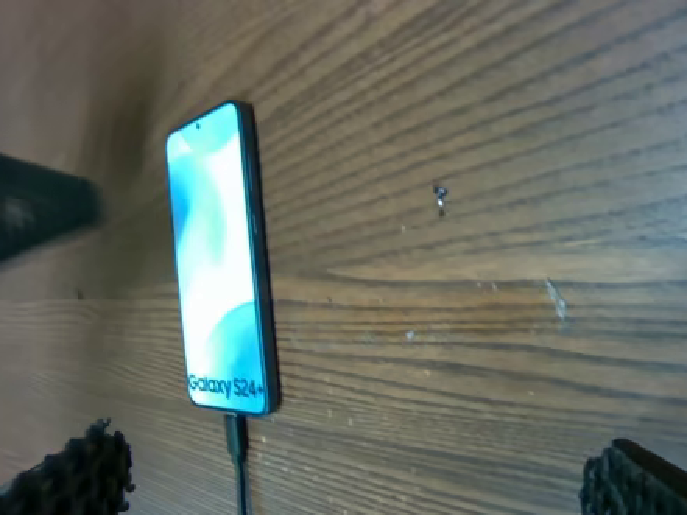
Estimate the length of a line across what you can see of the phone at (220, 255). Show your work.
True span ≈ 15.7 cm
Edge pixels: (208, 112), (235, 412)
Span in pixels = sqrt((235 - 208)^2 + (412 - 112)^2) = 301 px
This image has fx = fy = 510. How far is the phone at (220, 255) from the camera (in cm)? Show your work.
Depth = focal length * true span / span in pixels = 510 * 15.7 / 301 = 26.6 cm
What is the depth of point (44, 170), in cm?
22.9
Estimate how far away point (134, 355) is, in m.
0.349
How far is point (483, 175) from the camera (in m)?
0.176
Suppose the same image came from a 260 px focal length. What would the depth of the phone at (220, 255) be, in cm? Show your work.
Depth = focal length * true span / span in pixels = 260 * 15.7 / 301 = 13.6 cm
